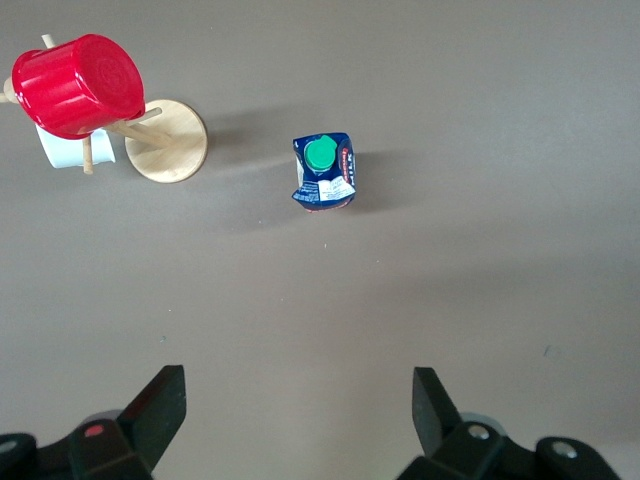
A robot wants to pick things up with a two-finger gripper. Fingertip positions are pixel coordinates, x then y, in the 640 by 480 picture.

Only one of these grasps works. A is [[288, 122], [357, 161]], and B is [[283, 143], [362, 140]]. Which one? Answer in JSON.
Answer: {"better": "B", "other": "slips"}

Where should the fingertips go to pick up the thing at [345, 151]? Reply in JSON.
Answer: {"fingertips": [[311, 132], [335, 212]]}

